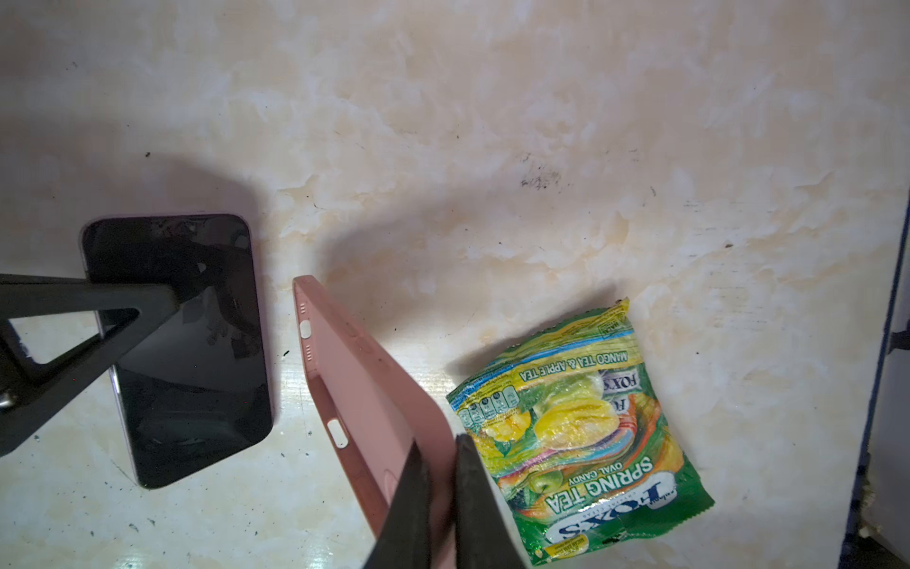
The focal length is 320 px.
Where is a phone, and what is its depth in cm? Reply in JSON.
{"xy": [191, 384], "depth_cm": 19.3}
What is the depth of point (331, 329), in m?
0.136
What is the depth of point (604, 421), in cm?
19.9
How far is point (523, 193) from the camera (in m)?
0.213
